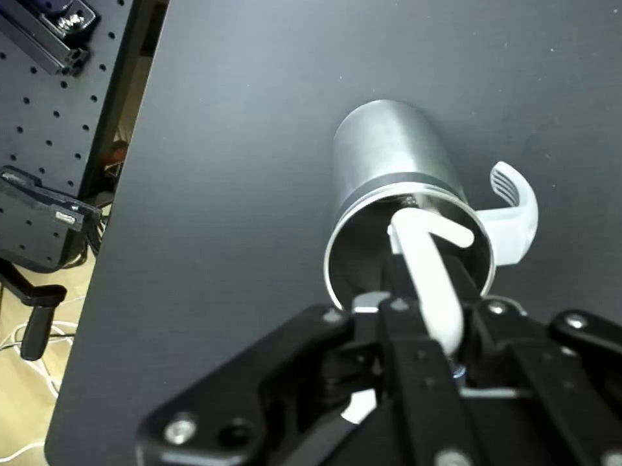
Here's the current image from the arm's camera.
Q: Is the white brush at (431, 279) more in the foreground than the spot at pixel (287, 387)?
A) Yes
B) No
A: B
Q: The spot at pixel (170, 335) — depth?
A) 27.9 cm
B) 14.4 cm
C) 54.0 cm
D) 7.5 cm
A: C
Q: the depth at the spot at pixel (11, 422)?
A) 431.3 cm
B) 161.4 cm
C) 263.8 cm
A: B
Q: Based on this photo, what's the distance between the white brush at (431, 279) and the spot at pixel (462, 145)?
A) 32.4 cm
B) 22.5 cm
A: A
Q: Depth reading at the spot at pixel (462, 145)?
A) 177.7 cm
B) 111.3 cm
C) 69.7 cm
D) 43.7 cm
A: D
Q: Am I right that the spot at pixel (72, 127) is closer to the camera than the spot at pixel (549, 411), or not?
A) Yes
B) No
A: B
